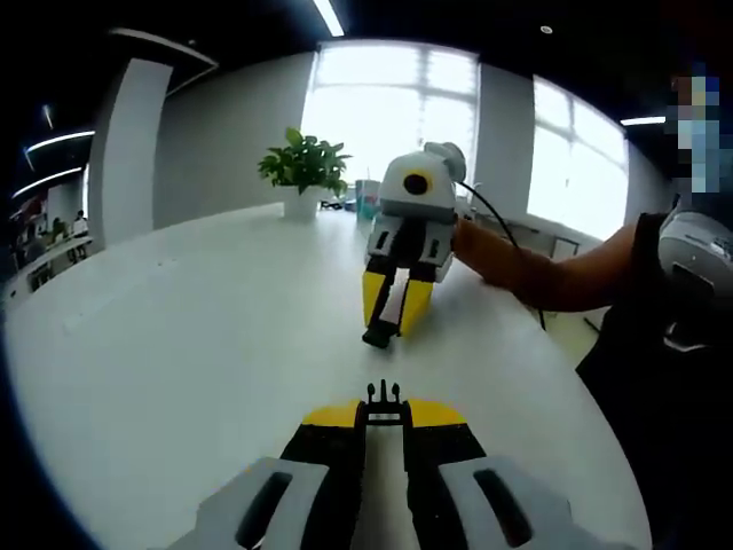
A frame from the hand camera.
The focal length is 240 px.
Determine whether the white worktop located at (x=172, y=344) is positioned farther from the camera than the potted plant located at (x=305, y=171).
no
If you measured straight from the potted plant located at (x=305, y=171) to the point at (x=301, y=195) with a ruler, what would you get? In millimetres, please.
It's about 100 millimetres.
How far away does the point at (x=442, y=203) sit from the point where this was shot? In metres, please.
Maybe 0.223 metres.
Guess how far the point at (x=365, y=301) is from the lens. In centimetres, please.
The point at (x=365, y=301) sits about 20.3 centimetres away.
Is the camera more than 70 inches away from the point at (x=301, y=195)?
no
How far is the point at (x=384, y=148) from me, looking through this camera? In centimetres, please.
205.9 centimetres or so.
